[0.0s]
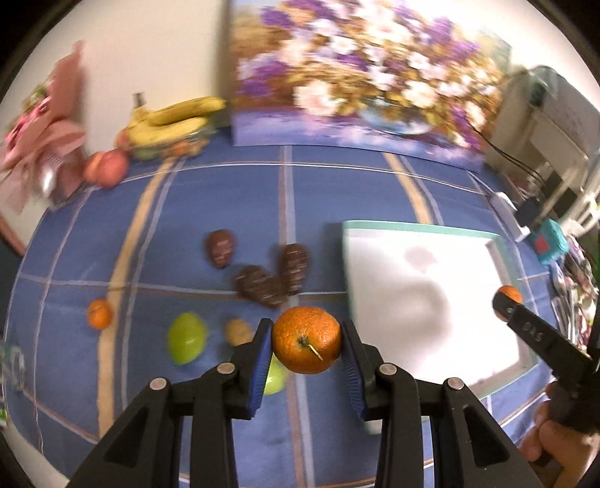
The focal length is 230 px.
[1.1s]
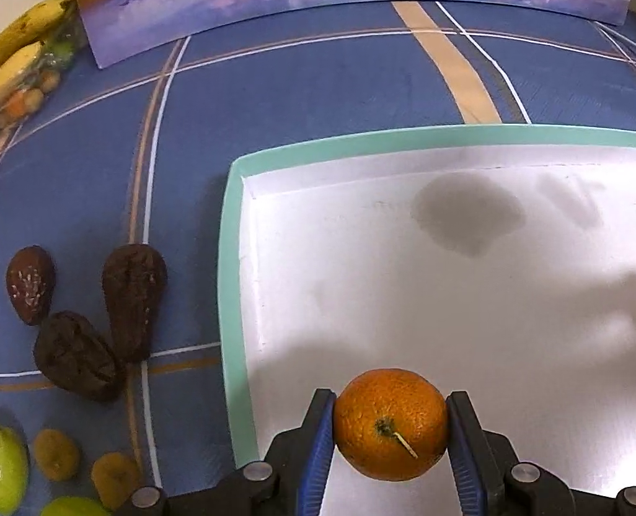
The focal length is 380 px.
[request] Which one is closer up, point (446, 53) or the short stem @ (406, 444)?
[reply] The short stem @ (406, 444).
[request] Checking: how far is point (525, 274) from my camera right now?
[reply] 16.3 centimeters.
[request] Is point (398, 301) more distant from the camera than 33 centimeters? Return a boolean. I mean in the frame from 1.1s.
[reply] False
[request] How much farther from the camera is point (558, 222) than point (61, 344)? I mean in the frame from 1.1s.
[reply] 2.6 centimeters.
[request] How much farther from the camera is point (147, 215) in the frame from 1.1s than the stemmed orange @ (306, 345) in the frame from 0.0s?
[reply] 10.4 centimeters.
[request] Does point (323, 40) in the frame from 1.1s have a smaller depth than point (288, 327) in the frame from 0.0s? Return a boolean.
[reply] False
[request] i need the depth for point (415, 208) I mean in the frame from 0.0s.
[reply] 32.3 centimeters.
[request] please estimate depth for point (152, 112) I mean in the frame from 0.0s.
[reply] 30.6 centimeters.
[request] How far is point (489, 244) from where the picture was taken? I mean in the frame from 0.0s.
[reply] 30.4 centimeters.
